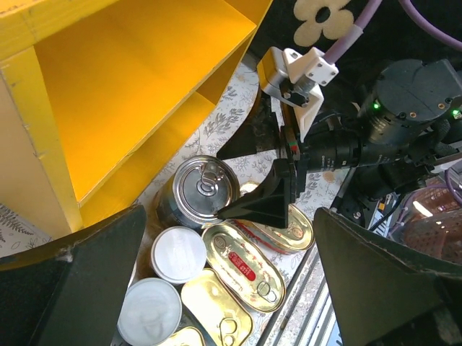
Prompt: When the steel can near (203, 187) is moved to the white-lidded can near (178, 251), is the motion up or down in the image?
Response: Down

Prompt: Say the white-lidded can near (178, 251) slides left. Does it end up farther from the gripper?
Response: Yes

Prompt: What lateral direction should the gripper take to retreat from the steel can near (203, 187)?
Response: Right

